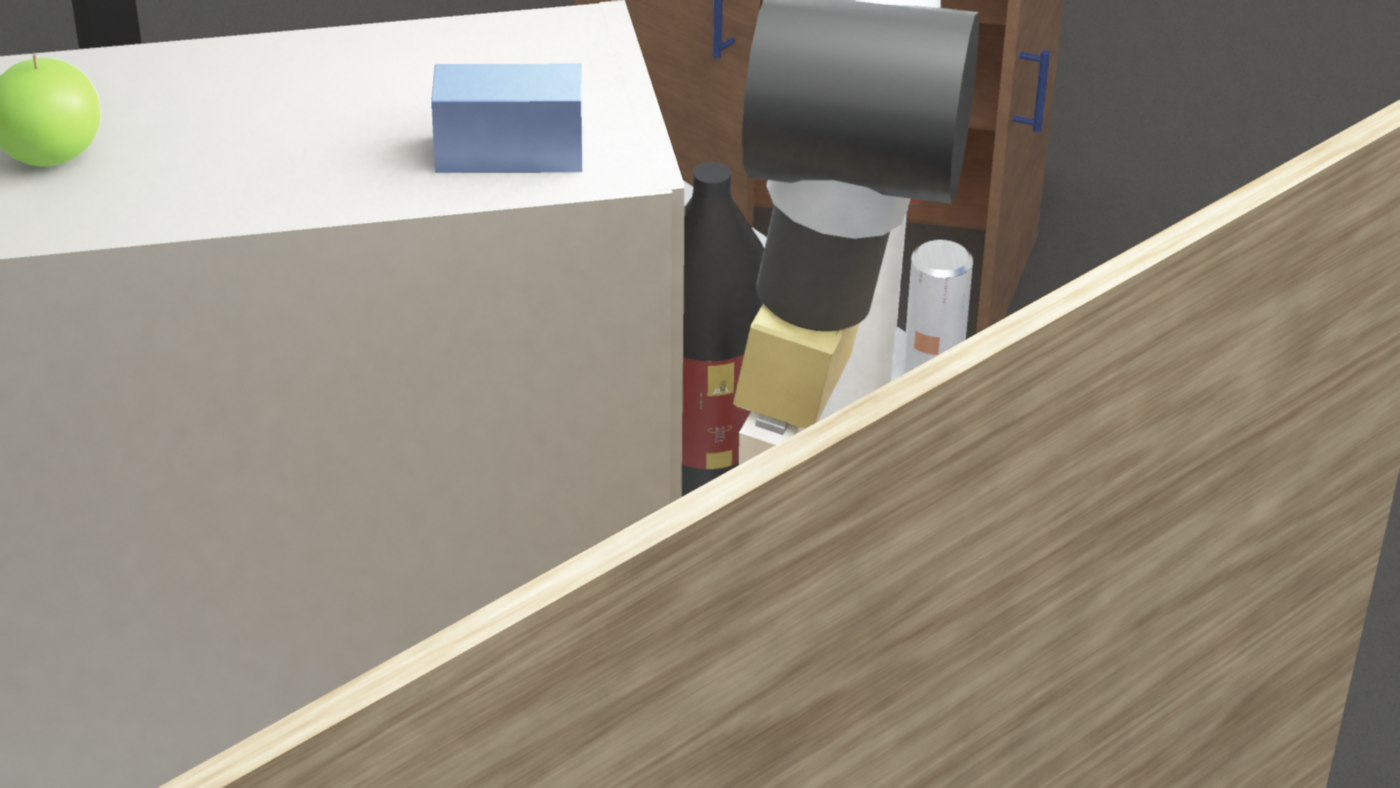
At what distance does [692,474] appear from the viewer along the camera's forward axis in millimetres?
2286

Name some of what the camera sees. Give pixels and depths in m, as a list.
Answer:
- box (507,118): 1.723 m

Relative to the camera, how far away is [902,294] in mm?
3551

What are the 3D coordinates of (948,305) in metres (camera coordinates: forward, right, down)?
(2.361, 0.216, -0.077)

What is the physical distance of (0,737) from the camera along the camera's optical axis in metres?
1.924

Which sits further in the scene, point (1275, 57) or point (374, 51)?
point (1275, 57)

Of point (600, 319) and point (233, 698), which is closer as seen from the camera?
point (600, 319)

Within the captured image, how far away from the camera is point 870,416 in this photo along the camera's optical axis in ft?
5.144

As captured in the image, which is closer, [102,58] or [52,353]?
[52,353]

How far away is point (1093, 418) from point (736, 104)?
1729mm

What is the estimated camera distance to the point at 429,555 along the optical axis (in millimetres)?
1892

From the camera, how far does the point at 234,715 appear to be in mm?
1953

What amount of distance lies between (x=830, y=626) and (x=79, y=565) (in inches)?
21.08

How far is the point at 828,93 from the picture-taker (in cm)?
149.6

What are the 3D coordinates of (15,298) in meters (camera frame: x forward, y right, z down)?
(1.692, -0.427, -0.060)

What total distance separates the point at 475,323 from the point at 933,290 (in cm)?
67.8

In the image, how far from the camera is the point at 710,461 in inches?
89.53

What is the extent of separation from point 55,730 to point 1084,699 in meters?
0.731
